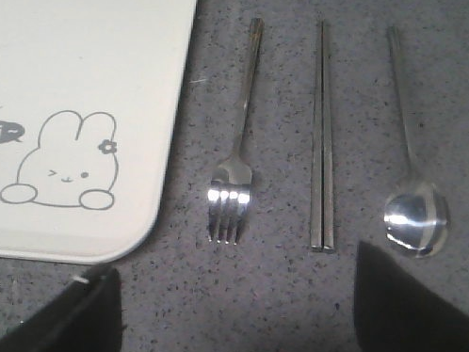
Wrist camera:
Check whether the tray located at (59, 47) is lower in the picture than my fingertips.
no
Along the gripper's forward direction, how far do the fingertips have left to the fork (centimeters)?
roughly 15.8cm
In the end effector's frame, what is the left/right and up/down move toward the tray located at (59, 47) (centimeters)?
left 13.0cm, then up 3.3cm
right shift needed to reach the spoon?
yes
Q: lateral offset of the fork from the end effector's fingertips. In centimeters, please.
left 0.6cm
